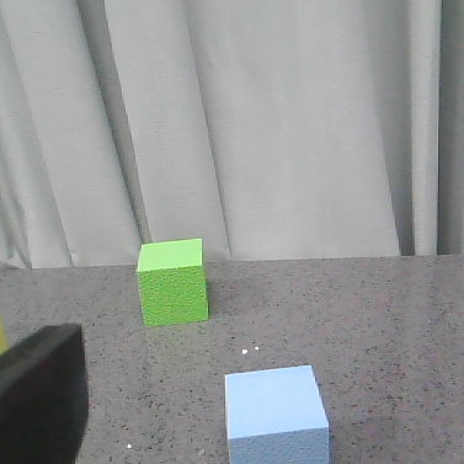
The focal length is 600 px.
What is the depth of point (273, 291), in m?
0.632
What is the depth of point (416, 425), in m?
0.438
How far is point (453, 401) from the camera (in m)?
0.460
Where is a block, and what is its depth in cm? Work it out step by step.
Location: (276, 419)
Opposite edges: (228, 444), (327, 435)
Size in the image = √((327 - 228)² + (444 - 435)²) = 99 px
Real size ≈ 5.8 cm
Depth = focal length × real size / size in the image = 600 × 5.8 / 99 = 35.2 cm
